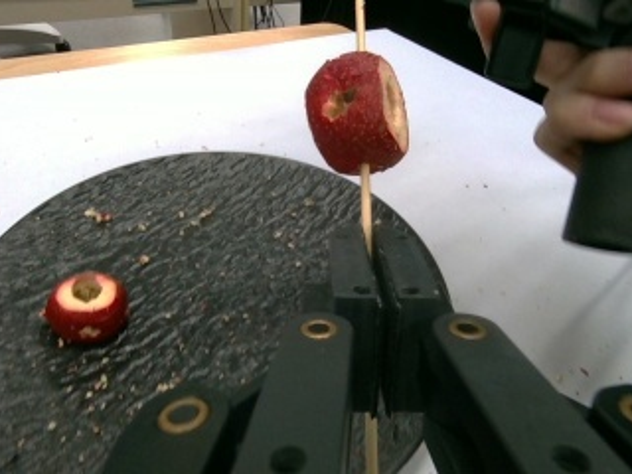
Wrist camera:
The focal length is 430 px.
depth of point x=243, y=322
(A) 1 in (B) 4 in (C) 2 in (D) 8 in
(D)
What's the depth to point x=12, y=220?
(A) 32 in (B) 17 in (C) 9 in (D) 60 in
(C)
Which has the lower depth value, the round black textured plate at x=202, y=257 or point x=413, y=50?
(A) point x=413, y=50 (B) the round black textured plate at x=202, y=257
(B)
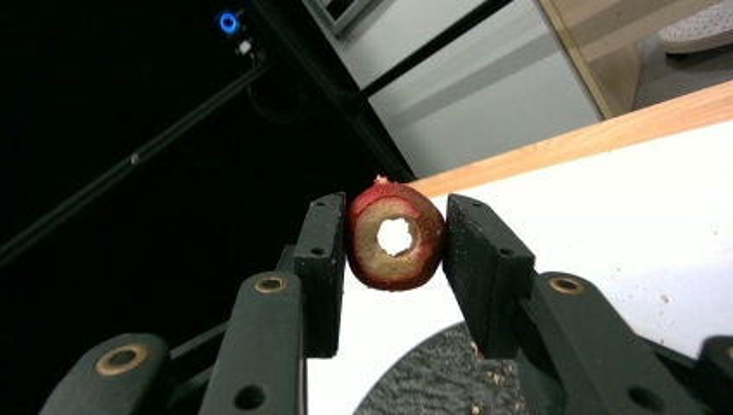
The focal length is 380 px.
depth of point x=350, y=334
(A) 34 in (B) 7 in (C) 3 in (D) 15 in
(D)
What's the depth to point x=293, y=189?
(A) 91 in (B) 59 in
(B)
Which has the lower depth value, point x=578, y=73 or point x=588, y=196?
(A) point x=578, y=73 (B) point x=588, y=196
(B)
